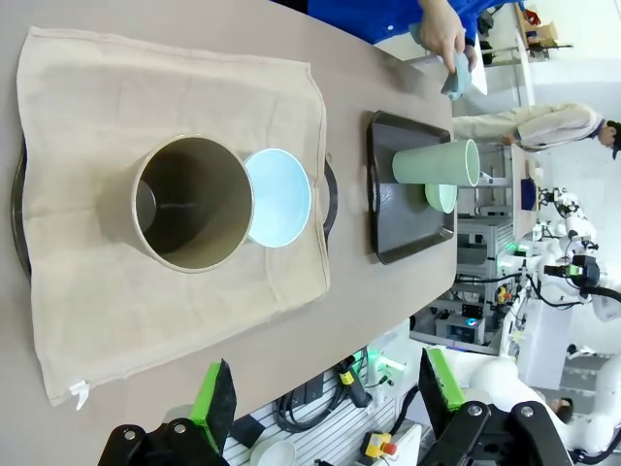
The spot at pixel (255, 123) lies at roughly 0.433 metres from the camera.
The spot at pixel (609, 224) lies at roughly 3.623 metres from the camera.
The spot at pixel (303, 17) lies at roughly 0.493 metres from the camera.
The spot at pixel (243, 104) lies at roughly 0.414 metres from the camera.
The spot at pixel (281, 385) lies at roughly 0.507 metres from the camera.
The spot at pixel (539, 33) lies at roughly 3.260 metres from the camera.
